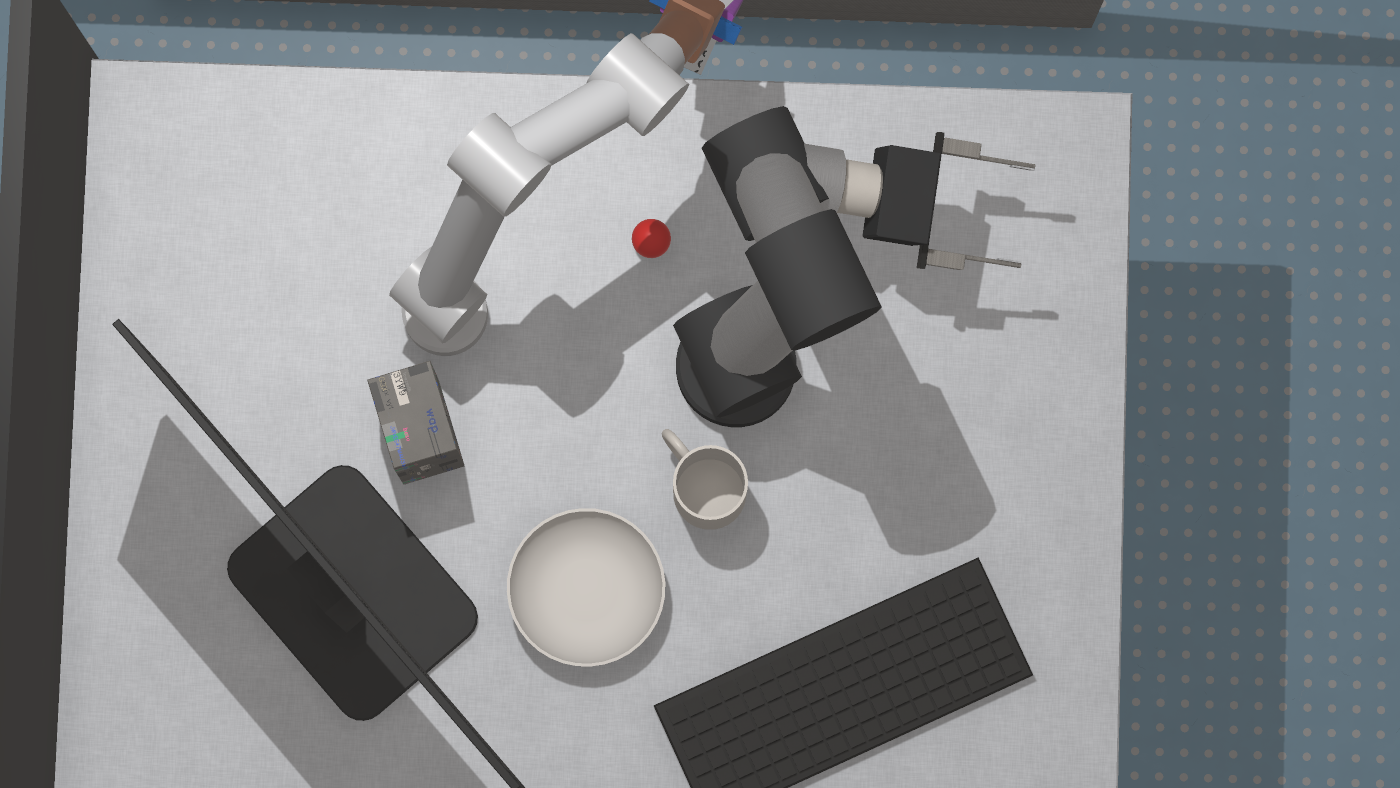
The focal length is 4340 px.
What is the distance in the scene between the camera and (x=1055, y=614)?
171.67 inches

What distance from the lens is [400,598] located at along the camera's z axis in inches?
171.26

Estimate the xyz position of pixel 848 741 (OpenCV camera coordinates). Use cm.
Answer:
(14.8, 34.6, 432.7)

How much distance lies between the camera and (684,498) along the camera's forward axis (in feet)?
14.336

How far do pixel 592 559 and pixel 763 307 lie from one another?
429 millimetres

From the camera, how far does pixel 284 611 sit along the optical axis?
434.8 centimetres

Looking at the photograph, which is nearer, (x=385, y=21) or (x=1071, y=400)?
(x=1071, y=400)

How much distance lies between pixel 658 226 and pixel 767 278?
40.3cm

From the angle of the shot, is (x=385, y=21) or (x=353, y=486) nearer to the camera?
(x=353, y=486)

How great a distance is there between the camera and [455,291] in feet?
13.757

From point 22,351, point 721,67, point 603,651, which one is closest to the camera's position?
point 22,351

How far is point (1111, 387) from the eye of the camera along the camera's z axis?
4.389 m

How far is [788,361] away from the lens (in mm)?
4236

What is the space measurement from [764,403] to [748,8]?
0.797m

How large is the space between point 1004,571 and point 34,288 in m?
1.010

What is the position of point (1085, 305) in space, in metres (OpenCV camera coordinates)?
(0.390, -0.090, 4.399)

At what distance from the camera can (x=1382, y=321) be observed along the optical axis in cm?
501.0
